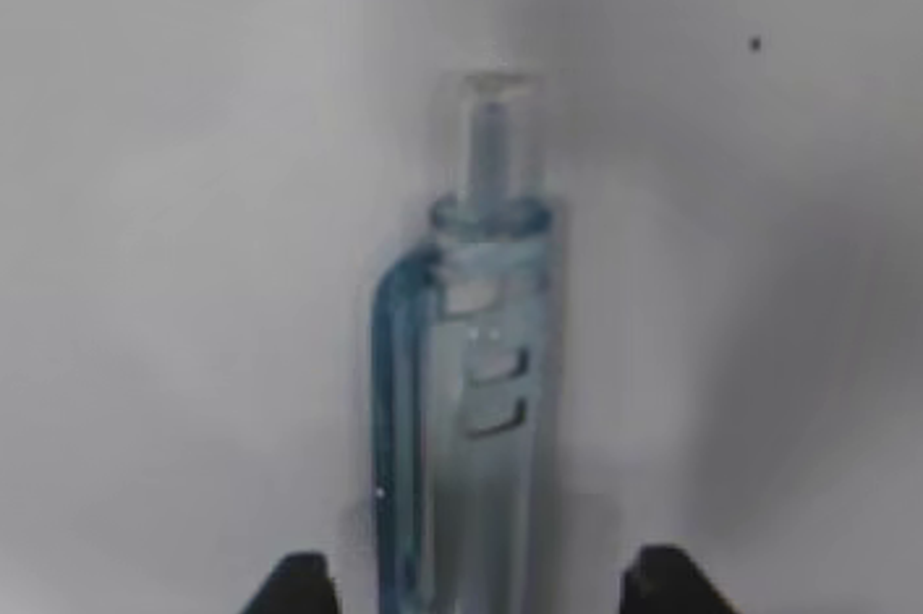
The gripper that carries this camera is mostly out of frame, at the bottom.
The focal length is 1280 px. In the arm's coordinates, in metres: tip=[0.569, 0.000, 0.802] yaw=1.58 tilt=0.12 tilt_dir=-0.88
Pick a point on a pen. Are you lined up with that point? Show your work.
Pen: pixel (474, 604)
Going straight down, the gripper lands at: (472, 581)
Gap right in the picture: about 0.000 m
Gap up in the picture: about -0.002 m
Picture right, in the arm's axes = (cos(yaw), sin(yaw)) = (cos(1.58), sin(1.58)) = (-0.009, 1.000)
Picture up, in the arm's axes = (-sin(yaw), cos(yaw)) = (-1.000, -0.009)
Move = gap right * picture right + gap up * picture up = 0.000 * (-0.009, 1.000) + (-0.002) * (-1.000, -0.009) = (0.002, 0.000) m
Goal = tip + move = (0.569, 0.000) + (0.002, 0.000) = (0.571, 0.000) m
Distance to move = sqrt(0.002^2 + 0.000^2) = 0.002 m
Lined up (within 0.02 m)? 0.002 < 0.02, so yes
